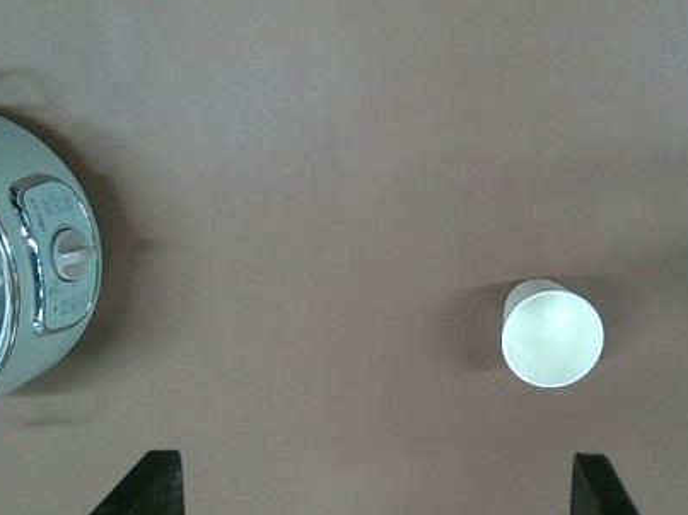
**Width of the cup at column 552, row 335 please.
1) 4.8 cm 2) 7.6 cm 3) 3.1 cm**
2) 7.6 cm

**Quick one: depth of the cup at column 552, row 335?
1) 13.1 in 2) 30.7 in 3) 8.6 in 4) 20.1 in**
4) 20.1 in

